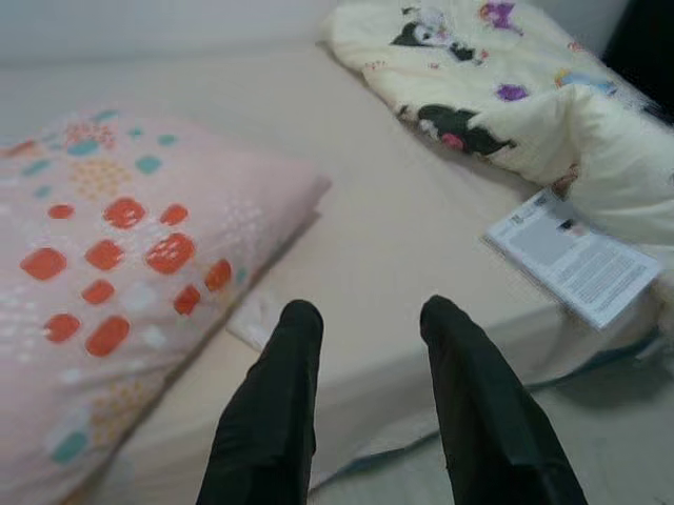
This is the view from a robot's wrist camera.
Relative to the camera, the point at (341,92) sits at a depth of 36 inches.
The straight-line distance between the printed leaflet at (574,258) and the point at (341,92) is 22 inches.
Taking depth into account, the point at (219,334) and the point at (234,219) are 5 inches apart.
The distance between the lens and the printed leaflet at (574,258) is 25 inches.
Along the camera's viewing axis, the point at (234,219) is 19 inches out.
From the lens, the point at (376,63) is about 36 inches away.
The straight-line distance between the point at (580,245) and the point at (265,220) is 18 inches.
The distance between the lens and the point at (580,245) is 25 inches.
